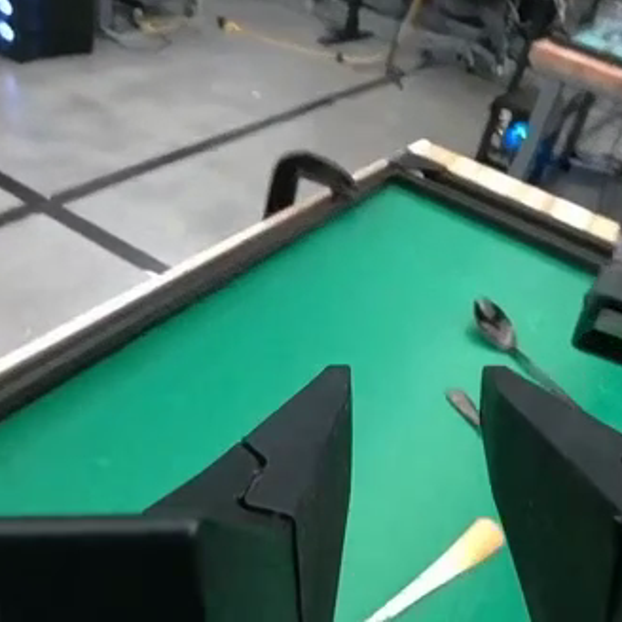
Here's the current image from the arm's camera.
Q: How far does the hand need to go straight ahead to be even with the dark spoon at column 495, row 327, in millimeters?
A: 403
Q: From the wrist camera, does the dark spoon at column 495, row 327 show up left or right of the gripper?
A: right
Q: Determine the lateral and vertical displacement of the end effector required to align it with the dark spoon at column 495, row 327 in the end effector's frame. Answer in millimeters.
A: 107 to the right and 164 down
